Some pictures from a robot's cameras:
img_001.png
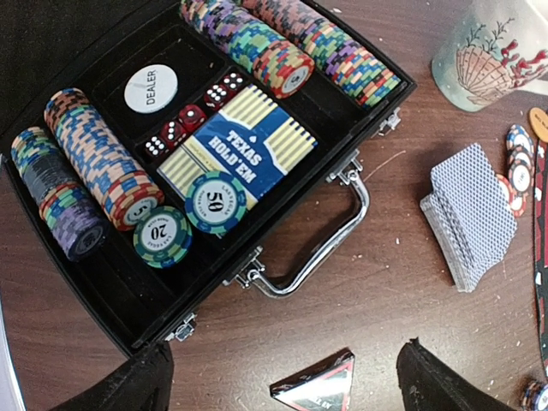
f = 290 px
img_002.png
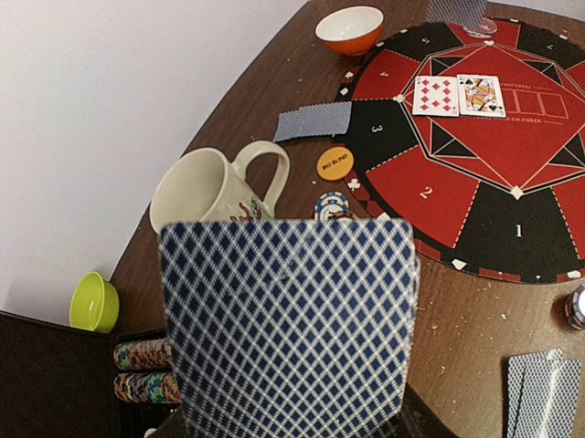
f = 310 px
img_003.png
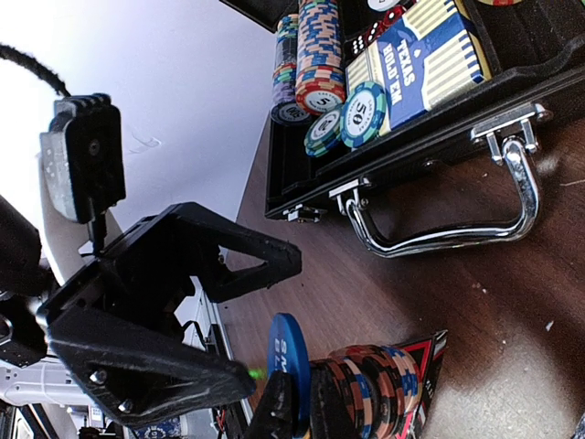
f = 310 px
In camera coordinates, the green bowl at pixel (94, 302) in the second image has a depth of 43.4 cm.
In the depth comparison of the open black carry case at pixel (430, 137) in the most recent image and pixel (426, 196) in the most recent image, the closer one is the open black carry case at pixel (430, 137) in the most recent image.
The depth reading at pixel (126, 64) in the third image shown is 33.9 cm.
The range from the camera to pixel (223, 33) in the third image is 36.2 cm.
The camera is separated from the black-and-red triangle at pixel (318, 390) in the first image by 18.4 cm.
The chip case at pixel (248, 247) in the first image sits 17.1 cm from the camera.
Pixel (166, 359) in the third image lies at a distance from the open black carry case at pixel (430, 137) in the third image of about 12.8 cm.
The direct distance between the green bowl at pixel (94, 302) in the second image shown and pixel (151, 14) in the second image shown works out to 50.0 cm.
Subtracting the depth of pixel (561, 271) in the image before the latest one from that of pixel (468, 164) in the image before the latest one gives 8.6 cm.
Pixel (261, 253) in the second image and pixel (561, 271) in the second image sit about 31.5 cm from each other.
